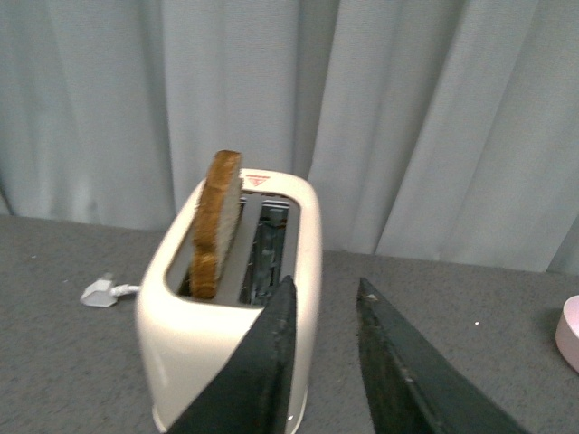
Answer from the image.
> How far is the toaster located at (158,335) from where the picture was taken? [centimetres] Leave out the unit.
22.5
> What's the as-the-crow-flies distance from the toaster located at (158,335) to point (315,44)? [centimetres] Leave out the unit.
34.9
> I need to know which is nearer the camera, point (27,352) or point (17,179).
point (27,352)
> Which of point (433,198) and point (155,381) is the camera farther from?
point (433,198)
> Check: point (315,44) nearer than 20 cm to camera?
no
> Work out whether point (14,346) or point (450,321) is the more distant one.
point (450,321)
